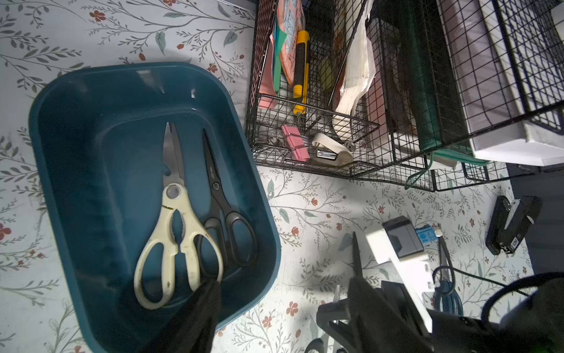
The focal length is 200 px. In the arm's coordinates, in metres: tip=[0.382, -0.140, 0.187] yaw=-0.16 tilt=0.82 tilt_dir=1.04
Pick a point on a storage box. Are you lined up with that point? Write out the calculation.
Storage box: at (76, 91)
Where the gripper would land if lowered vertically: (234, 257)
Gap right in the image ~ -0.162 m
Gap up in the image ~ 0.147 m
Image right, in the arm's axes = (cos(yaw), sin(yaw)) = (cos(-0.16), sin(-0.16)) = (0.987, -0.159)
Image up, in the arm's axes = (-sin(yaw), cos(yaw)) = (0.159, 0.987)
Move = gap right * image right + gap up * image up = -0.162 * (0.987, -0.159) + 0.147 * (0.159, 0.987) = (-0.137, 0.171) m
Target = tip + move = (0.382, -0.140) + (-0.137, 0.171) = (0.245, 0.031) m
Length of the move = sqrt((-0.137)**2 + 0.171**2) = 0.219 m
Lined up (within 0.02 m)? 0.219 >= 0.02, so no
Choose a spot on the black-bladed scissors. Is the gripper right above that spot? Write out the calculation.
Black-bladed scissors: at (213, 180)
Where the gripper would land if lowered vertically: (234, 257)
Gap right in the image ~ -0.031 m
Gap up in the image ~ 0.086 m
Image right, in the arm's axes = (cos(yaw), sin(yaw)) = (cos(-0.16), sin(-0.16)) = (0.987, -0.159)
Image up, in the arm's axes = (-sin(yaw), cos(yaw)) = (0.159, 0.987)
Move = gap right * image right + gap up * image up = -0.031 * (0.987, -0.159) + 0.086 * (0.159, 0.987) = (-0.017, 0.090) m
Target = tip + move = (0.382, -0.140) + (-0.017, 0.090) = (0.365, -0.050) m
Length of the move = sqrt((-0.017)**2 + 0.090**2) = 0.092 m
Lined up (within 0.02 m)? 0.092 >= 0.02, so no
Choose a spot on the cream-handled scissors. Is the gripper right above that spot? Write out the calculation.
Cream-handled scissors: at (170, 232)
Where the gripper would land if lowered vertically: (234, 257)
Gap right in the image ~ -0.072 m
Gap up in the image ~ 0.026 m
Image right, in the arm's axes = (cos(yaw), sin(yaw)) = (cos(-0.16), sin(-0.16)) = (0.987, -0.159)
Image up, in the arm's axes = (-sin(yaw), cos(yaw)) = (0.159, 0.987)
Move = gap right * image right + gap up * image up = -0.072 * (0.987, -0.159) + 0.026 * (0.159, 0.987) = (-0.067, 0.037) m
Target = tip + move = (0.382, -0.140) + (-0.067, 0.037) = (0.315, -0.103) m
Length of the move = sqrt((-0.067)**2 + 0.037**2) = 0.077 m
Lined up (within 0.02 m)? 0.077 >= 0.02, so no
